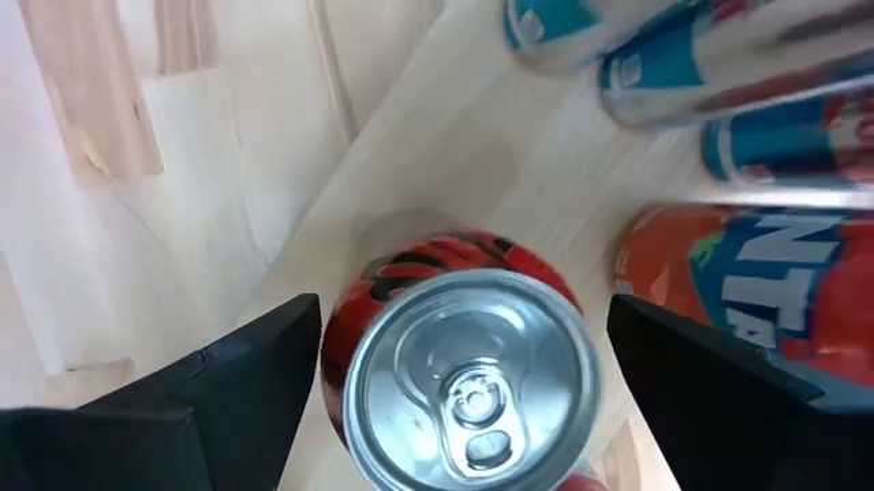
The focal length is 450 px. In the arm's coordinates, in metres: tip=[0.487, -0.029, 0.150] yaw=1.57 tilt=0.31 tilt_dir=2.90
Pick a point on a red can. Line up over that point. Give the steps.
Red can: pixel (470, 382)
Going straight down, the gripper lands at: (477, 317)
Offset right in the picture ~ -0.005 m
Offset up in the picture ~ -0.008 m
Picture right, in the arm's axes = (cos(yaw), sin(yaw)) = (cos(1.57), sin(1.57)) = (0.001, 1.000)
Picture up, in the arm's axes = (-sin(yaw), cos(yaw)) = (-1.000, 0.001)
Move = offset right * picture right + offset up * picture up = -0.005 * (0.001, 1.000) + (-0.008) * (-1.000, 0.001) = (0.008, -0.005) m
Goal = tip + move = (0.487, -0.029) + (0.008, -0.005) = (0.495, -0.034) m
Length of the move = sqrt(0.008**2 + (-0.005)**2) = 0.009 m
Lined up to begin with (within 0.02 m)? 0.009 < 0.02, so yes
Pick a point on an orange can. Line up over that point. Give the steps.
Orange can: pixel (739, 273)
Going straight down, the gripper lands at: (477, 317)
Offset right in the picture ~ 0.090 m
Offset up in the picture ~ 0.007 m
Picture right, in the arm's axes = (cos(yaw), sin(yaw)) = (cos(1.57), sin(1.57)) = (0.001, 1.000)
Picture up, in the arm's axes = (-sin(yaw), cos(yaw)) = (-1.000, 0.001)
Move = offset right * picture right + offset up * picture up = 0.090 * (0.001, 1.000) + 0.007 * (-1.000, 0.001) = (-0.007, 0.090) m
Goal = tip + move = (0.487, -0.029) + (-0.007, 0.090) = (0.480, 0.061) m
Length of the move = sqrt((-0.007)**2 + 0.090**2) = 0.090 m
Lined up to begin with (within 0.02 m)? 0.090 >= 0.02, so no
